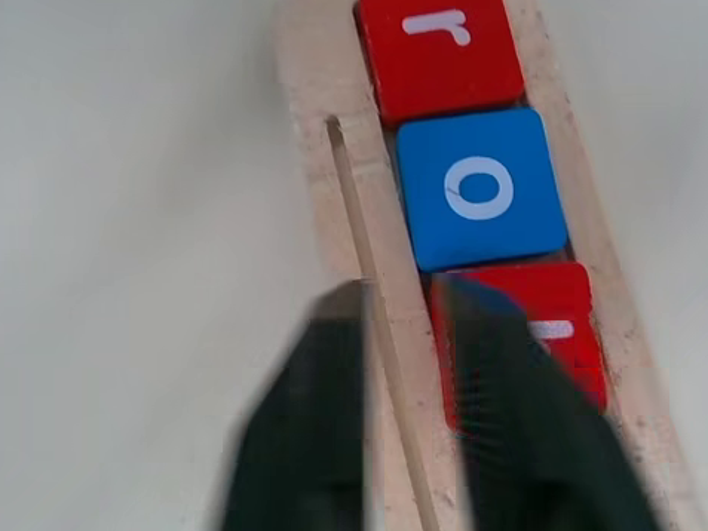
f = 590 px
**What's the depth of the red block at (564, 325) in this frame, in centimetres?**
10.9

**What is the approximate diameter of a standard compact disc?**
About 12 centimetres

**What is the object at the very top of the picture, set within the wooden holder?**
A red letter tile

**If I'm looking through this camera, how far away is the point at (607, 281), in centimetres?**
12.1

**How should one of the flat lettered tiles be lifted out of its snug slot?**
Grip it gently by two opposite edges and lift it straight up.

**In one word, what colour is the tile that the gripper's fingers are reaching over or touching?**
Red

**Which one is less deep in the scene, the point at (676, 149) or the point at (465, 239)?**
point at (465, 239)

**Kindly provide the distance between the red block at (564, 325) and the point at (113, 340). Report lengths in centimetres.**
10.2

